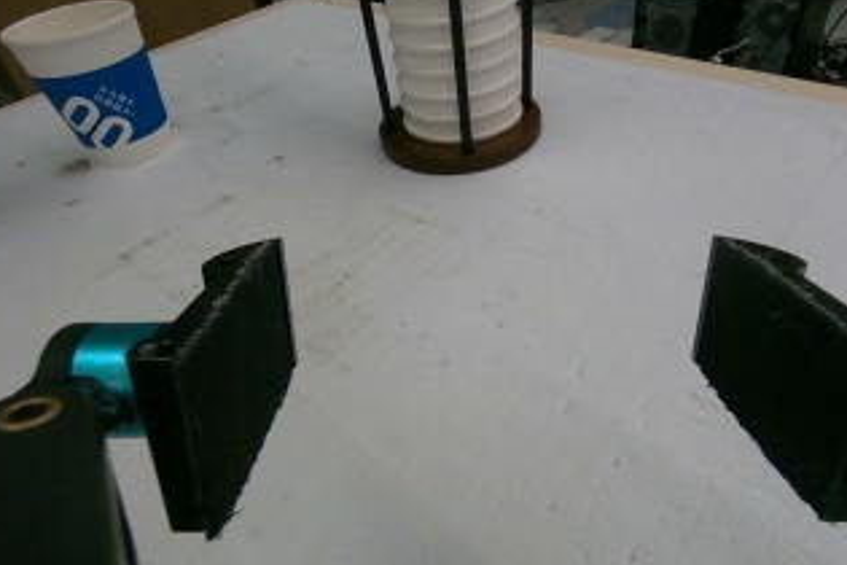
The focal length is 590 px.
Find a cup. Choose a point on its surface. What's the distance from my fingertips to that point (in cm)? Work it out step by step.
Where the fingertips would meet: pixel (494, 339), depth ≈ 11.2 cm
Cup: pixel (73, 44), depth ≈ 35.8 cm
Forward = object depth - fingertip depth = 35.8 - 11.2 = 24.6 cm
Right of the fingertips ≈ -24.0 cm
Down from the fingertips ≈ -16.8 cm
Straight-line distance = √(forward² + right² + down²) = √(24.6² + (-24.0)² + (-16.8)²) = 38.3 cm
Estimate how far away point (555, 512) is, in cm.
19.3
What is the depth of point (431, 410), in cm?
22.9
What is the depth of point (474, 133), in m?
0.353
